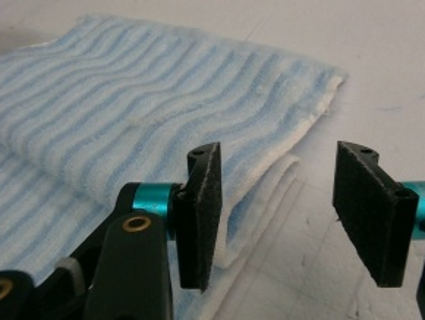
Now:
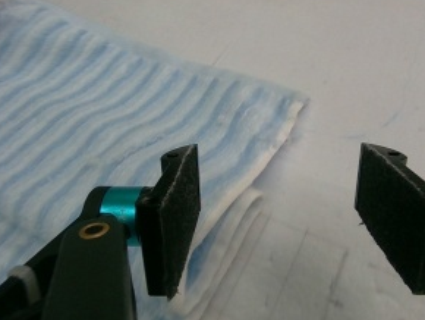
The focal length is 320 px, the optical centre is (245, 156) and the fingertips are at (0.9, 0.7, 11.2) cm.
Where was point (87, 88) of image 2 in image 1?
[130, 66]
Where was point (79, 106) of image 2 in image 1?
[123, 78]
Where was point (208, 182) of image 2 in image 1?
[250, 144]
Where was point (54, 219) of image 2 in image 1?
[99, 173]
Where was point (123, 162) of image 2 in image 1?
[165, 123]
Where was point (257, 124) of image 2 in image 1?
[297, 94]
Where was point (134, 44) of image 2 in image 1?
[173, 28]
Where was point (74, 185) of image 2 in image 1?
[116, 144]
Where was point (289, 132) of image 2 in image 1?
[328, 103]
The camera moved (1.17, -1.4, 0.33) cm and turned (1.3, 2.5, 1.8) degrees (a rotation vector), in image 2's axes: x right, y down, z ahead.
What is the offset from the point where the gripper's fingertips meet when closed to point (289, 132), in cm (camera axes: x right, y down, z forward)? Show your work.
Match in image 1: (328, 103)
Lens distortion: small
Corrected for the turn = (328, 103) rotated by (-1.3, -2.5, -1.8) degrees = (311, 109)
Shift in y = 109 − 132 = -23 px
Pixels from centre = 109 − 156 = -47 px
Depth = (focal length × move down − pixels from centre × move ahead) ÷ shift = (320 × (-1.4) − (-47) × 0.33) ÷ (-23) = (-448 − (-15.51)) ÷ (-23) = -432.49 ÷ (-23) = 18.8 cm
Right of the camera = (x − centre x) × depth ÷ focal length = (289 − 245) × 18.8 ÷ 320 = 2.6 cm
Down from the camera = (y − centre y) × depth ÷ focal length = (132 − 156) × 18.8 ÷ 320 = -1.4 cm
From the fingertips = (right, down, depth) − fingertips = (2.6, -1.4, 18.8) − (0.9, 0.7, 11.2) = (1.7, -2.1, 7.6) cm
Would closing now pinch that exact spot? no
